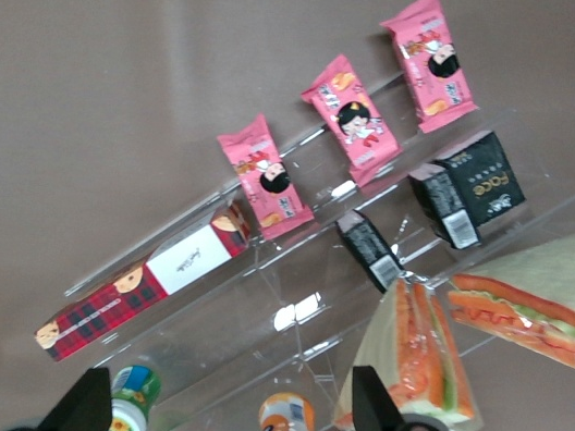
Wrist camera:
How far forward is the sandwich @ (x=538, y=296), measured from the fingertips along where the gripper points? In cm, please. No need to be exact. 9 centimeters.
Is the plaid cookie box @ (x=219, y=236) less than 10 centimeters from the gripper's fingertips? No.
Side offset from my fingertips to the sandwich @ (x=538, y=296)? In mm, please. Right by 172 millimeters.
